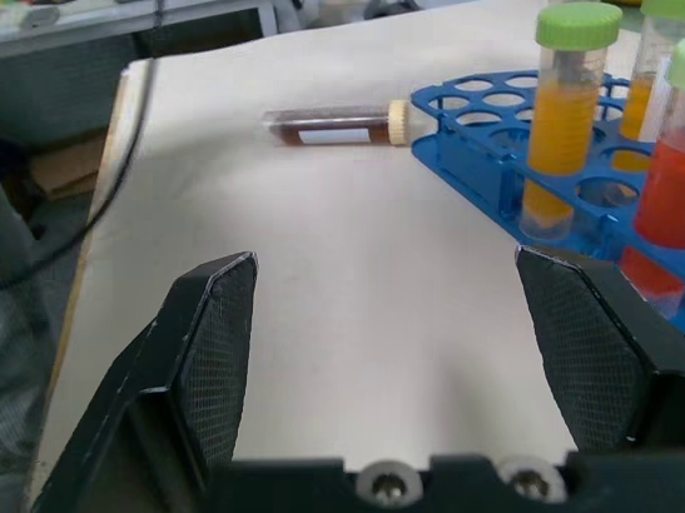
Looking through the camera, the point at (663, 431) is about 6.4 centimetres away.
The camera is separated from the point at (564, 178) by 23.6 centimetres.
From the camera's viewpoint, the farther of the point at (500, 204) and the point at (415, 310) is the point at (500, 204).
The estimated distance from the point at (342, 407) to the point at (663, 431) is 14.4 centimetres.
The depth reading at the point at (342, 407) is 19.6 centimetres.
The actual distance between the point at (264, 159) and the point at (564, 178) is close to 22.2 centimetres.
